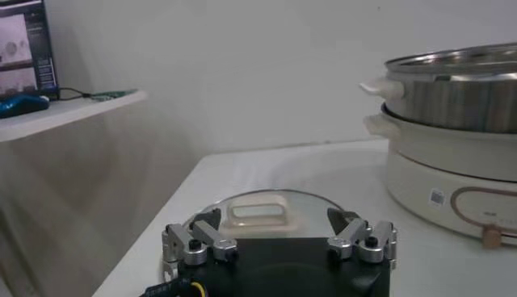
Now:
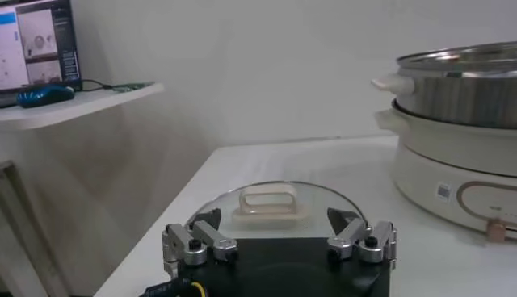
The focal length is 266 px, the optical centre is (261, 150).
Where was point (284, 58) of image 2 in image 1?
[271, 63]
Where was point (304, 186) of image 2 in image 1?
[295, 194]
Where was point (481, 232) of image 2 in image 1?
[477, 238]
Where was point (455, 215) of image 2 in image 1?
[449, 221]
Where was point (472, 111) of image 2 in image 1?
[462, 115]
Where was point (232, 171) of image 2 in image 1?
[219, 180]
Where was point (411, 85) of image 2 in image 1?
[401, 89]
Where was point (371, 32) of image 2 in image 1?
[357, 36]
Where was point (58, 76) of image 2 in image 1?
[33, 84]
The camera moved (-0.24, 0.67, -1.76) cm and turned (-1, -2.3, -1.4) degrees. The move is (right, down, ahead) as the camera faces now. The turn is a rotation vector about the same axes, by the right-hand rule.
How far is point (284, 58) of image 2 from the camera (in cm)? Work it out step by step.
In image 1: (271, 63)
Lens distortion: small
With the camera's turn undone = (271, 63) rotated by (1, 2.3, 1.4) degrees = (284, 58)
Parallax in x = 284 − 284 = 0 px, too small to triangulate
Depth by eye ≈ 70.0 cm
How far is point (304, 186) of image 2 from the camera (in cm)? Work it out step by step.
In image 1: (295, 194)
Lens distortion: small
With the camera's turn undone = (295, 194) rotated by (1, 2.3, 1.4) degrees = (305, 190)
Parallax in y = 190 − 186 = 4 px, too small to triangulate
Depth by eye ≈ 51.6 cm
